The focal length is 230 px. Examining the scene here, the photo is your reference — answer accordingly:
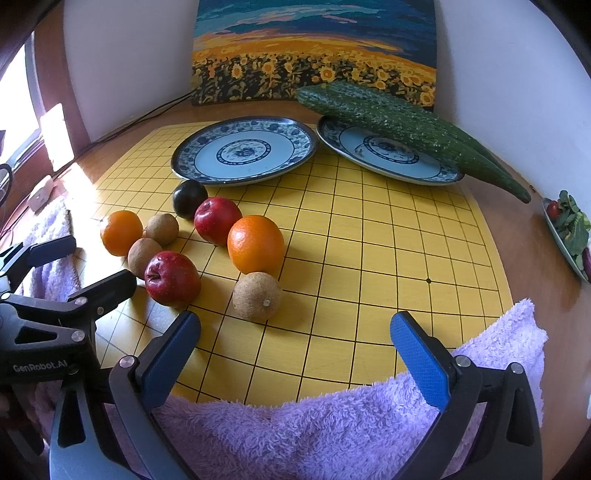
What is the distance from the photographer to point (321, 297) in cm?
12.3

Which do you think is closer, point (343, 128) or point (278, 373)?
point (278, 373)

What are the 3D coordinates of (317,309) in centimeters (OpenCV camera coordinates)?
(1.1, 3.3, 11.9)

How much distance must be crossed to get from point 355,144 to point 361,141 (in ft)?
0.044

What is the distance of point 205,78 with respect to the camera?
33.6cm

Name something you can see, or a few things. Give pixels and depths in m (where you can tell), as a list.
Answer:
- yellow gridded board [369,258]: 0.139 m
- smaller orange [121,232]: 0.120 m
- sunflower-field painting [314,51]

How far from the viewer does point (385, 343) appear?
0.106 meters

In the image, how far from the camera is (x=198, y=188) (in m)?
0.147

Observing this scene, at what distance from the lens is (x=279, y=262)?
12.0 cm

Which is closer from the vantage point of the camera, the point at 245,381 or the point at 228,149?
the point at 245,381

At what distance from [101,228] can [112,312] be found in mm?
62

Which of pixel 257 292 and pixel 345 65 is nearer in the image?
pixel 257 292

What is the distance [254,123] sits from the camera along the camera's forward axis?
248 millimetres

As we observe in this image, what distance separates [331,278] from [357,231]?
0.042m

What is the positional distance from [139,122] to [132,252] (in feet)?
1.472

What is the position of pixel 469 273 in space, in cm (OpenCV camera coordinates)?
(12.8, 1.9, 13.1)

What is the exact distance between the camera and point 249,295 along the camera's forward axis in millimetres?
100

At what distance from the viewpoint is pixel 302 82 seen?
338 millimetres
